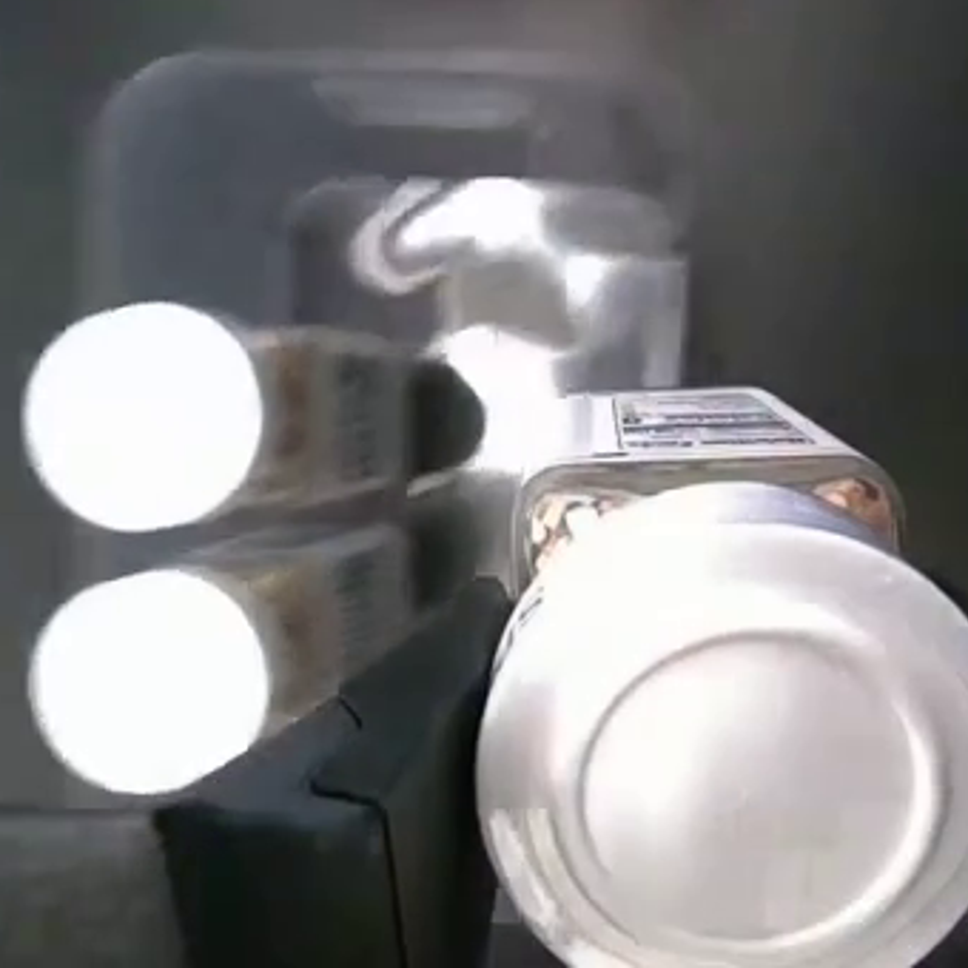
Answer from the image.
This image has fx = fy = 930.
[request] Would a depth camera at this viewpoint give the white-cap jar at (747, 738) a lesser depth reading than the white cap at (146, 388)?
[reply] Yes
[request] Splitting the image with a vertical line between the white cap at (146, 388) and the white-cap jar, is the white cap at (146, 388) in the right or left part?
[reply] Left
[request] With +z pointing forward from the camera, does the white cap at (146, 388) have the greater z coordinate compared with the white-cap jar?
[reply] Yes
[request] To set a sponge in the same half of the image as the white-cap jar, should the robot put it in the right or left half?
[reply] Right
